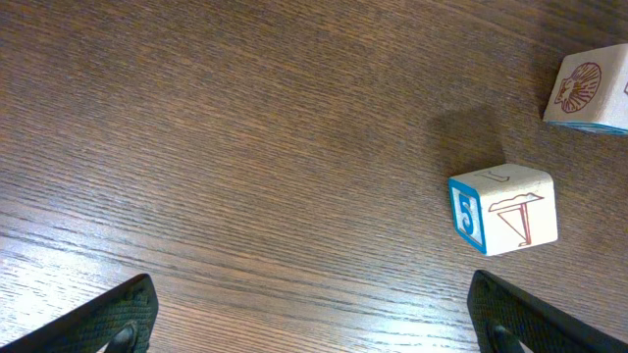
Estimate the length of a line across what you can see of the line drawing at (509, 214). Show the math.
Physical span: about 1.8 cm
Endpoints: (488, 209), (528, 220)
Span in the image = sqrt((528 - 488)^2 + (220 - 209)^2) = 41 px
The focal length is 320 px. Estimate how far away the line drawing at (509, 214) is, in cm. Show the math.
Depth = focal length * physical span / span in the image = 320 * 1.8 / 41 = 14.0 cm
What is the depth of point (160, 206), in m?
0.158
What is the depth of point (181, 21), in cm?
14.1
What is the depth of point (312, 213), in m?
0.160
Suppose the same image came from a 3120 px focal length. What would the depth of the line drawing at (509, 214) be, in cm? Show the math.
Depth = focal length * physical span / span in the image = 3120 * 1.8 / 41 = 137.0 cm
